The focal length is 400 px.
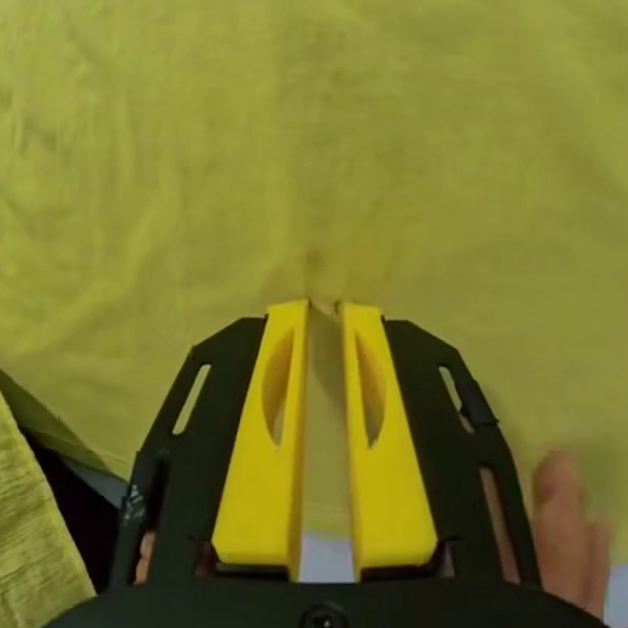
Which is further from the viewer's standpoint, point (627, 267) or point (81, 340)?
point (81, 340)

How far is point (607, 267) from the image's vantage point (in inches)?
7.20

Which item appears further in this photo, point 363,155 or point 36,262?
point 36,262

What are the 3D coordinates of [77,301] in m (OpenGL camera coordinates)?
(-0.215, 0.012, -0.325)

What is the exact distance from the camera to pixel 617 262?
0.589 ft

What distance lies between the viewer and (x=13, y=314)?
14.74 inches

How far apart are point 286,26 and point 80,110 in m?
0.181

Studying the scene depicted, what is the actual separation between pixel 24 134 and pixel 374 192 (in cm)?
32.7

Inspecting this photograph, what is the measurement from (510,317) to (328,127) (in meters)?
0.151

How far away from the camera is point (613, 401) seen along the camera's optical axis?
0.202 m

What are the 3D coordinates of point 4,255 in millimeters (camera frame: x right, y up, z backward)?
(-332, 65, -350)

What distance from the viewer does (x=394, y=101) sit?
195mm

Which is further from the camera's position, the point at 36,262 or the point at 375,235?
the point at 36,262

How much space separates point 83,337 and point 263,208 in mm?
227

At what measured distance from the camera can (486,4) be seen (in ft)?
0.529

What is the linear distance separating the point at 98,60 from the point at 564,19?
31.3 centimetres

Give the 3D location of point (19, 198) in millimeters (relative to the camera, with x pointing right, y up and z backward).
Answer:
(-287, 114, -316)

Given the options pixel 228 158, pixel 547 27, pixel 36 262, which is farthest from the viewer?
pixel 36 262

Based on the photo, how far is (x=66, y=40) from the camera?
0.247 metres

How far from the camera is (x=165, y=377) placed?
313mm

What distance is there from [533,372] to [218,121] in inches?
9.83

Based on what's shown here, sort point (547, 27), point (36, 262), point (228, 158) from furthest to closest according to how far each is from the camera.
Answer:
point (36, 262)
point (228, 158)
point (547, 27)

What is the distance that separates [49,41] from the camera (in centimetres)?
25.3
